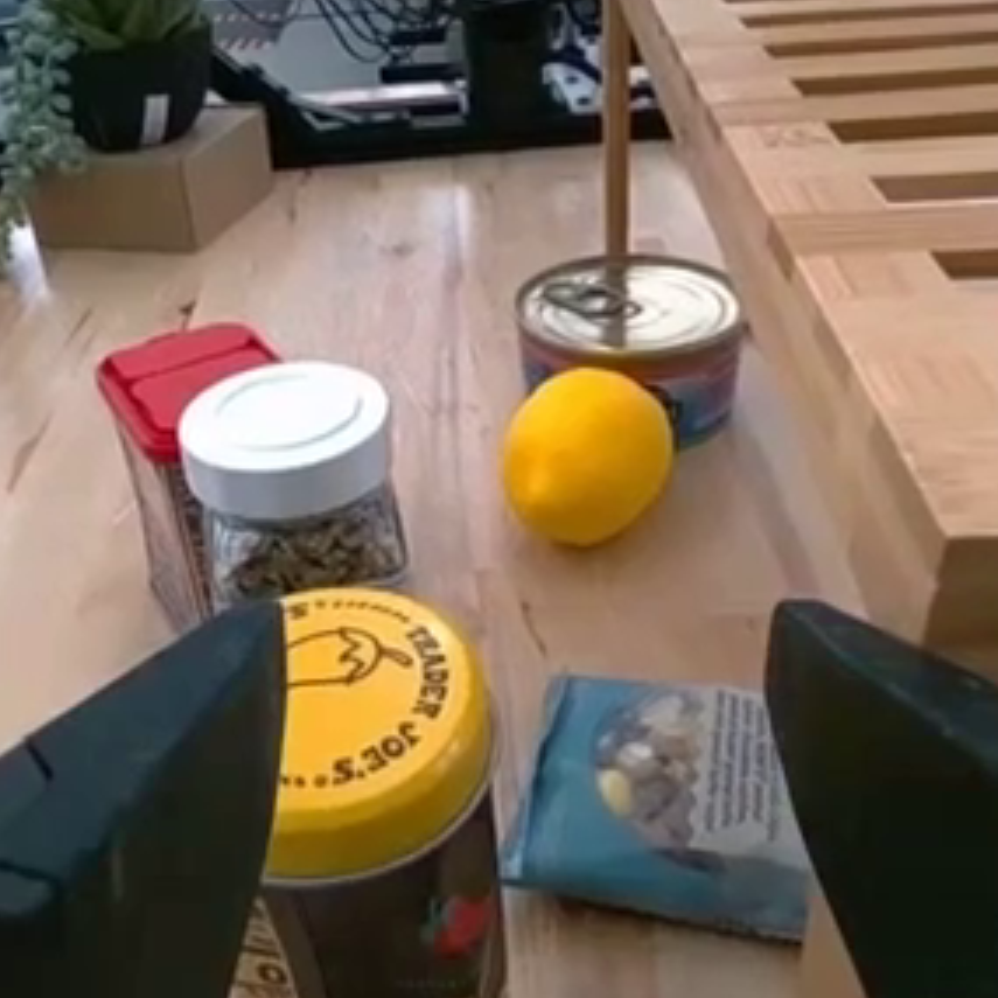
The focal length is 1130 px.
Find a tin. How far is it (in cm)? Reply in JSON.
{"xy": [632, 313], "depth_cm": 41.3}
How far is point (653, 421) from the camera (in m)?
0.359
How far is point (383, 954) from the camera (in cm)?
16.5
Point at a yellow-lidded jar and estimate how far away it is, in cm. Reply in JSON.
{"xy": [369, 982], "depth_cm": 16.8}
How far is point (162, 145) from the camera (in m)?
0.612
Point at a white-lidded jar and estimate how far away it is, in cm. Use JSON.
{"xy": [281, 432], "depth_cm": 23.4}
